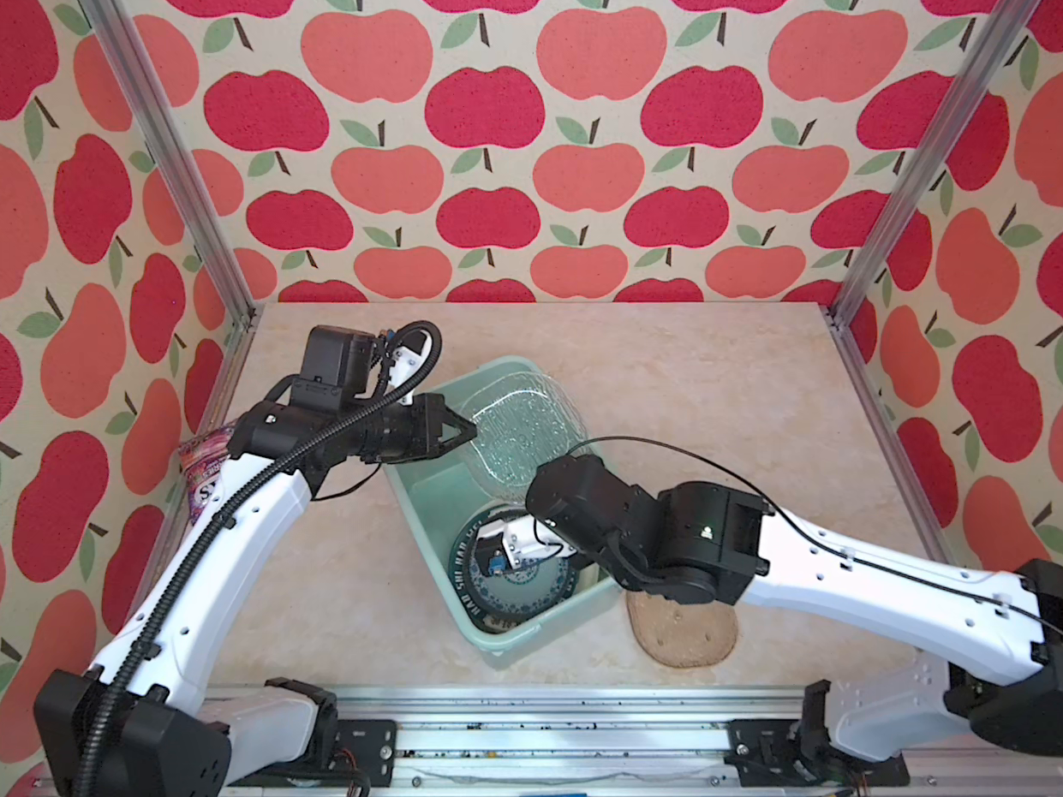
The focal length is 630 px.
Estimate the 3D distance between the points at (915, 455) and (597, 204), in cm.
68.8
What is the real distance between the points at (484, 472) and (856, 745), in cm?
45.5
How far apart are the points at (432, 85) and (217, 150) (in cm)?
36.9
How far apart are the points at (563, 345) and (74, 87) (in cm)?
82.7
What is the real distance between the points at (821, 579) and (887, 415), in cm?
83.8
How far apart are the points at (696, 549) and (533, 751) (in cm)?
48.0
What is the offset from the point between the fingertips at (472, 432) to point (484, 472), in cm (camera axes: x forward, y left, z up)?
-2.3, -1.5, -4.4
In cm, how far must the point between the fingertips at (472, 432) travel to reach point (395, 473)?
12.1
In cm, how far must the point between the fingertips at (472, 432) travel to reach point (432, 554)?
14.6
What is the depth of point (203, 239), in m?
1.109
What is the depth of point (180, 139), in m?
0.990
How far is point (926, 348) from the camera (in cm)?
101.8
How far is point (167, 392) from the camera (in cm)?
102.4
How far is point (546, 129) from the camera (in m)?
1.004
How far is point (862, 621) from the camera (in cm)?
44.1
